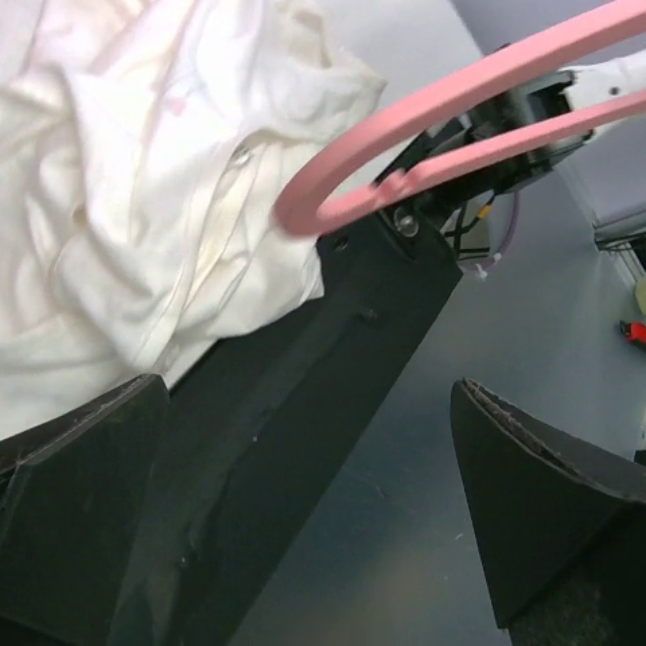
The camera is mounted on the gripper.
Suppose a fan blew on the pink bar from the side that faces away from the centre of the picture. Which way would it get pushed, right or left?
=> Left.
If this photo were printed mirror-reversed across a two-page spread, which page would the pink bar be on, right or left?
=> Left.
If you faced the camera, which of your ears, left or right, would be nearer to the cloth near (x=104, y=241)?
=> Right.
